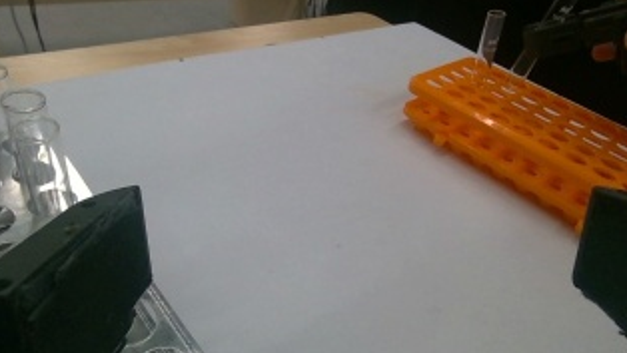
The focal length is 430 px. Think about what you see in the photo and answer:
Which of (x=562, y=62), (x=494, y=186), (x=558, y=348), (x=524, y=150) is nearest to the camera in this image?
(x=558, y=348)

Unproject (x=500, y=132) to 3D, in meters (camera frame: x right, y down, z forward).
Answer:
(0.154, -0.036, 0.357)

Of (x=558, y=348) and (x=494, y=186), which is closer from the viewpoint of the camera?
(x=558, y=348)

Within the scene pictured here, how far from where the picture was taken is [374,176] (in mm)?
358

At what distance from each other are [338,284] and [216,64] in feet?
0.98

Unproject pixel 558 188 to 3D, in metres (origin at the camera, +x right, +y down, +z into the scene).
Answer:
(0.197, 0.010, 0.347)

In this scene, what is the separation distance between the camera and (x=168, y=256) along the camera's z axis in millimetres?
259

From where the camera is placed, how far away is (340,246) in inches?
11.43

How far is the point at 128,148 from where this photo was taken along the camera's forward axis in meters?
0.33

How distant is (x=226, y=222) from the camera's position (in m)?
0.29

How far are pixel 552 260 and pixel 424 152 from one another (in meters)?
0.14

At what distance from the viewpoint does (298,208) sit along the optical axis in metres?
0.31

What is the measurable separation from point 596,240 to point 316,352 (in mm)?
171

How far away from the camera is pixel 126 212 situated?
0.08 metres

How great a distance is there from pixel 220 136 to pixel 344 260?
156 millimetres

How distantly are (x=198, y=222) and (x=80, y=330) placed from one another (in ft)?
0.73

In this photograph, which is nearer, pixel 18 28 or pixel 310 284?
pixel 310 284

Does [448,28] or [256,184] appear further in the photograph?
[448,28]

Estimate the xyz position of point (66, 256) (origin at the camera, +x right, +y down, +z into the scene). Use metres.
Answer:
(-0.038, 0.012, 0.066)

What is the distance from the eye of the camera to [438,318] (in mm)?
257

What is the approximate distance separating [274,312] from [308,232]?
0.224ft

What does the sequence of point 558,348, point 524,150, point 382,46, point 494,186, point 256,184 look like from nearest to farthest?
point 558,348, point 256,184, point 524,150, point 494,186, point 382,46

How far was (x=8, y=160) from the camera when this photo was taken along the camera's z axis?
19.6 cm
